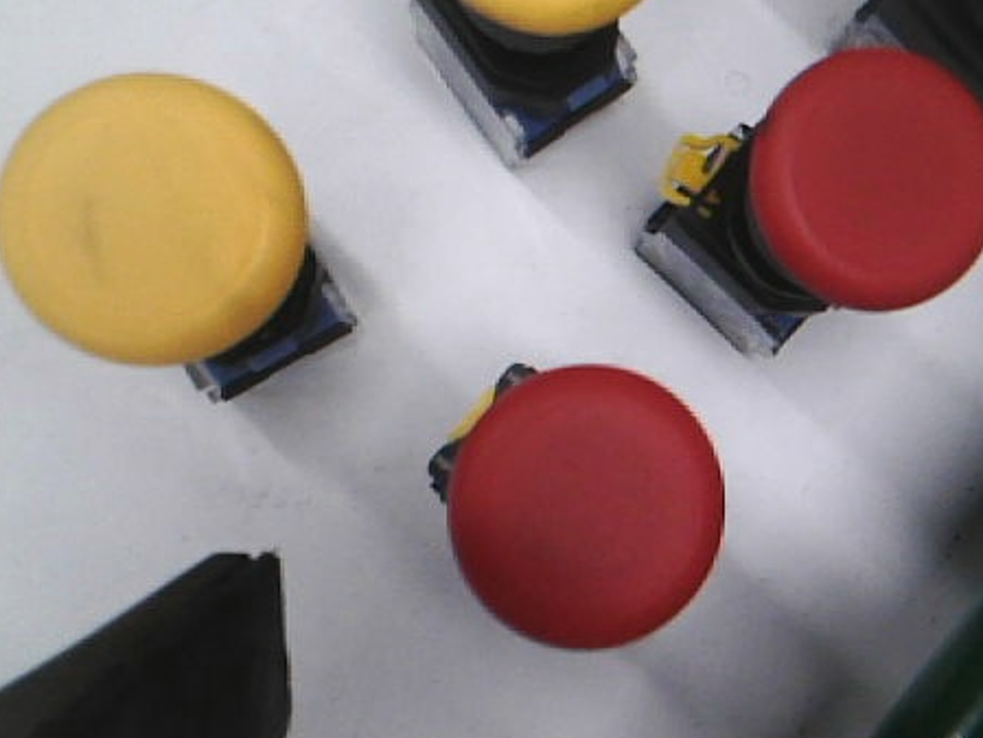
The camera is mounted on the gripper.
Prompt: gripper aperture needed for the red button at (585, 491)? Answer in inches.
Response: 1.5 in.

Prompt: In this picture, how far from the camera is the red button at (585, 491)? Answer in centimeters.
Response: 14.7 cm.

